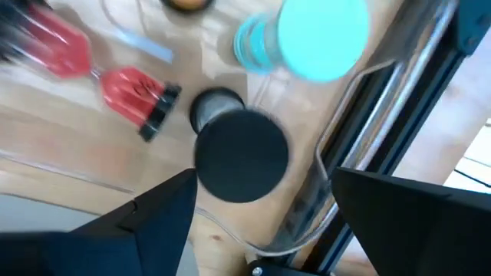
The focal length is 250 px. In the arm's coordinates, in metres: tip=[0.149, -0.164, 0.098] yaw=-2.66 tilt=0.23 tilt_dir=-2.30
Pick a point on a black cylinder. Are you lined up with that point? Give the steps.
Black cylinder: at (240, 153)
Where the gripper would land: (260, 167)
Error right in the picture ≈ -0.010 m
Error up in the picture ≈ 0.007 m
Picture right, in the arm's axes = (cos(yaw), sin(yaw)) = (cos(-2.66), sin(-2.66)) = (-0.886, -0.463)
Picture up, in the arm's axes = (-sin(yaw), cos(yaw)) = (0.463, -0.886)
Move = error right * picture right + error up * picture up = -0.010 * (-0.886, -0.463) + 0.007 * (0.463, -0.886) = (0.012, -0.002) m
New position = tip + move = (0.149, -0.164) + (0.012, -0.002) = (0.161, -0.166) m
Length of the move = sqrt(0.012^2 + (-0.002)^2) = 0.012 m
Lined up (within 0.02 m)? 0.012 < 0.02, so yes
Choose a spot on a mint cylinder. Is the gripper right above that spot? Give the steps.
Mint cylinder: at (318, 38)
Where the gripper would land: (260, 167)
Error right in the picture ≈ 0.024 m
Error up in the picture ≈ 0.059 m
Picture right, in the arm's axes = (cos(yaw), sin(yaw)) = (cos(-2.66), sin(-2.66)) = (-0.886, -0.463)
Picture up, in the arm's axes = (-sin(yaw), cos(yaw)) = (0.463, -0.886)
Move = error right * picture right + error up * picture up = 0.024 * (-0.886, -0.463) + 0.059 * (0.463, -0.886) = (0.006, -0.063) m
New position = tip + move = (0.149, -0.164) + (0.006, -0.063) = (0.155, -0.227) m
Length of the move = sqrt(0.006^2 + (-0.063)^2) = 0.063 m
Lined up (within 0.02 m)? 0.063 >= 0.02, so no
